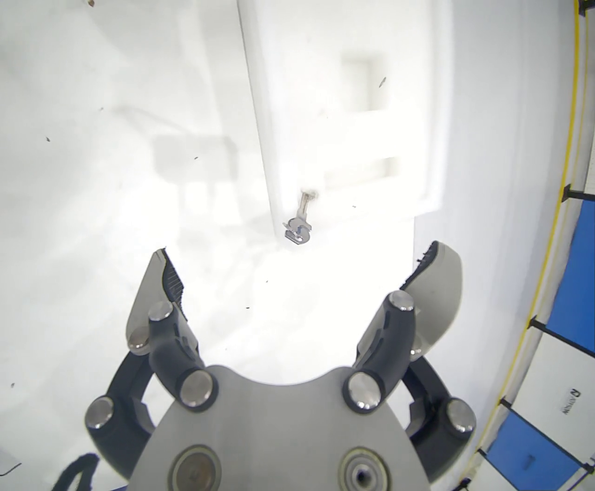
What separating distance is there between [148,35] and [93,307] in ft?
0.787

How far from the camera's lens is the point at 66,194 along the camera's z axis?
0.174 meters

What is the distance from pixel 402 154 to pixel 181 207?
0.760 ft

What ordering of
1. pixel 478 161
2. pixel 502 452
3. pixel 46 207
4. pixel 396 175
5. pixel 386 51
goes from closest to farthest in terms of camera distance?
pixel 46 207 < pixel 386 51 < pixel 396 175 < pixel 478 161 < pixel 502 452

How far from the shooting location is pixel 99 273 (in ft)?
0.653

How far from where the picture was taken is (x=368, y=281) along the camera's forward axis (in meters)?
0.317

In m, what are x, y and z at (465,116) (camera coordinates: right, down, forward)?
(0.542, -0.365, 0.621)

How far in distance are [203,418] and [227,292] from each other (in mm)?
200

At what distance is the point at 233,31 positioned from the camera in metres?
0.177

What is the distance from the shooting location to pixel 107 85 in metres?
0.161

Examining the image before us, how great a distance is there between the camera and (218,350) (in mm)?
266

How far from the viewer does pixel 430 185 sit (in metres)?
0.251

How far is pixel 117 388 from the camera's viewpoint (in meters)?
0.071

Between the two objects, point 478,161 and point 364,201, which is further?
point 478,161

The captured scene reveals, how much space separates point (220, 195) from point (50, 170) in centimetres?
13.1

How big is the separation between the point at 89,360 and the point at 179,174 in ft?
0.699

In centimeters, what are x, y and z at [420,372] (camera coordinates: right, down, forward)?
(4.8, 4.8, 7.4)

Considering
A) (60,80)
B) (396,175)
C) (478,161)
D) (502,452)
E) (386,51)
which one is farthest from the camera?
(502,452)

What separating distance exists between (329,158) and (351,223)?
6.9 cm

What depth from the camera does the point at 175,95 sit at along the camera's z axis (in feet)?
0.585

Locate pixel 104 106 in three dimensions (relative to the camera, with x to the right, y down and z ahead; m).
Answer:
(-0.140, -0.101, 0.165)

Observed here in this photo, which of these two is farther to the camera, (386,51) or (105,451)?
(386,51)

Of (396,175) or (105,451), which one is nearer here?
(105,451)
